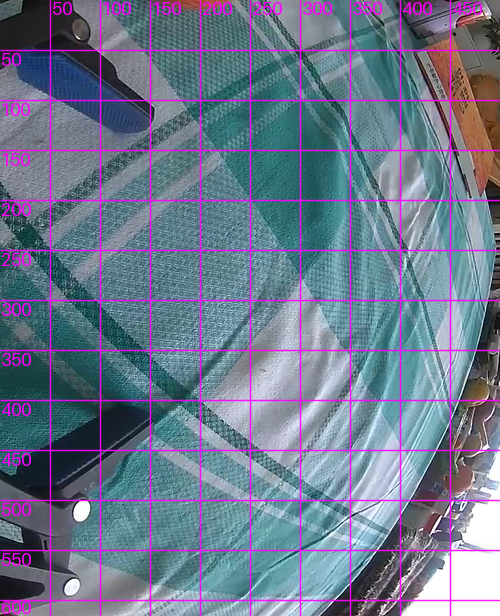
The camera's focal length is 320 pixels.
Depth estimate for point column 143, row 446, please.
11.3cm
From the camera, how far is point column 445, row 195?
27.7cm
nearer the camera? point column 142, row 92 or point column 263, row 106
point column 142, row 92
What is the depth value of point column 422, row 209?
23.9cm
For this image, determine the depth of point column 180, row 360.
12.1cm
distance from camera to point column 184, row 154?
11.3cm
